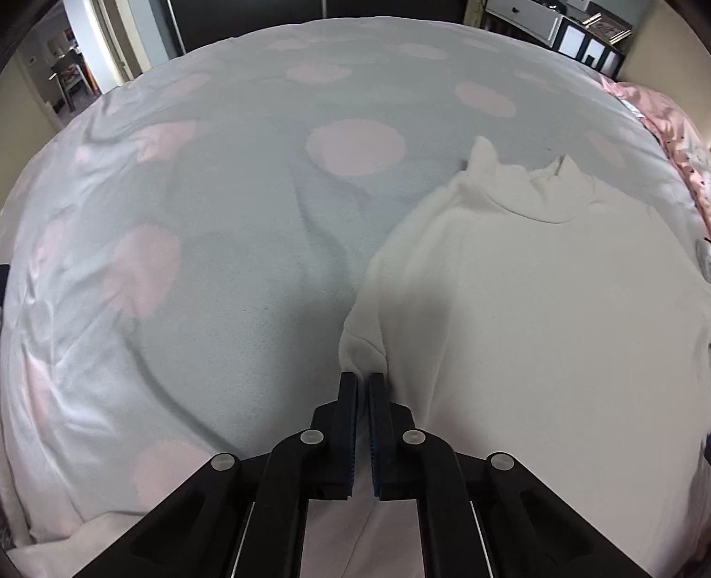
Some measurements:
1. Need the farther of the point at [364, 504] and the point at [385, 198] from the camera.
the point at [385, 198]
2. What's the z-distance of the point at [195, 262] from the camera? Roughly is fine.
140mm
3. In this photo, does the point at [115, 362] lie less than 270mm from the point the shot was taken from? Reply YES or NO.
YES
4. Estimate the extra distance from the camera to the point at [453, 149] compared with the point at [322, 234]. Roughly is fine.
25mm
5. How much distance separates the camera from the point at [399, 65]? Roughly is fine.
231mm
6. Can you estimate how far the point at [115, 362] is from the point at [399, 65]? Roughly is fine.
346mm
